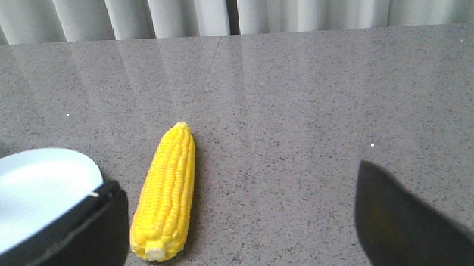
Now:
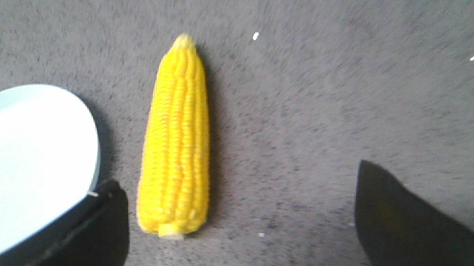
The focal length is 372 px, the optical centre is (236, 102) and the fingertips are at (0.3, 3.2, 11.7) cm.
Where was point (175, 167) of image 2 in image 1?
[167, 198]
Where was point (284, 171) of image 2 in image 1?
[249, 221]
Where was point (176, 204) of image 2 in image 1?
[164, 223]
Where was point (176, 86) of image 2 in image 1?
[174, 149]
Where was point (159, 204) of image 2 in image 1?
[151, 222]
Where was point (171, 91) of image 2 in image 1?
[170, 151]
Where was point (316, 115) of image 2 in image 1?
[278, 184]
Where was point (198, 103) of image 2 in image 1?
[188, 163]
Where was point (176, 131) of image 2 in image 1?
[170, 176]
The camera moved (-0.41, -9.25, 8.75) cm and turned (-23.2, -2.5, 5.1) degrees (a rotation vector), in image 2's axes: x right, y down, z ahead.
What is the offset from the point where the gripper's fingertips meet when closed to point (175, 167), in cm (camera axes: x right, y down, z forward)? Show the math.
Match in image 1: (167, 198)
Lens distortion: small
Corrected for the turn = (167, 198) rotated by (23.2, 2.5, -5.1) degrees = (187, 50)
Shift in y = 50 - 167 = -117 px
Pixels from centre = 50 - 102 = -52 px
Depth = (focal length · move down - pixels from centre · move ahead) / shift = (372 · (-9.25) - (-52) · 8.75) / (-117) = (-3441 - (-455)) / (-117) = -2986 / (-117) = 25.5 cm
Right of the camera = (x - centre x) · depth / focal length = (175 - 236) · 25.5 / 372 = -4.2 cm
Down from the camera = (y - centre y) · depth / focal length = (167 - 102) · 25.5 / 372 = 4.5 cm
From the fingertips = (right, down, depth) - fingertips = (-4.2, 4.5, 25.5) - (0.3, 3.2, 11.7) = (-4.5, 1.3, 13.8) cm
Between the fingers? no
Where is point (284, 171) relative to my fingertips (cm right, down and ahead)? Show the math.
Match in image 1: (249, 221)
Lens distortion: small
Corrected for the turn = (249, 221) rotated by (23.2, 2.5, -5.1) degrees = (268, 64)
Shift in y = 64 - 171 = -107 px
Pixels from centre = 64 - 102 = -38 px
Depth = (focal length · move down - pixels from centre · move ahead) / shift = (372 · (-9.25) - (-38) · 8.75) / (-107) = (-3441 - (-332.5)) / (-107) = -3108.5 / (-107) = 29.1 cm
Right of the camera = (x - centre x) · depth / focal length = (284 - 236) · 29.1 / 372 = 3.8 cm
Down from the camera = (y - centre y) · depth / focal length = (171 - 102) · 29.1 / 372 = 5.4 cm
From the fingertips = (right, down, depth) - fingertips = (3.8, 5.4, 29.1) - (0.3, 3.2, 11.7) = (3.5, 2.2, 17.4) cm
Between the fingers? no
